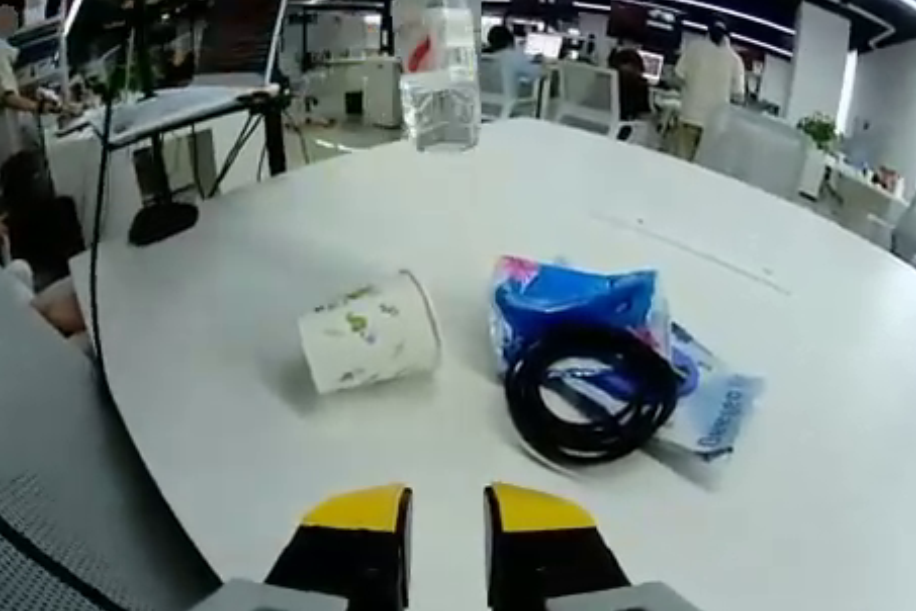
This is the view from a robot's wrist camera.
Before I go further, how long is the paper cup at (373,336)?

3.2in

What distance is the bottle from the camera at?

10.5in

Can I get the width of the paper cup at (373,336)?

2.2in

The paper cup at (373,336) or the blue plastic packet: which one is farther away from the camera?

the blue plastic packet

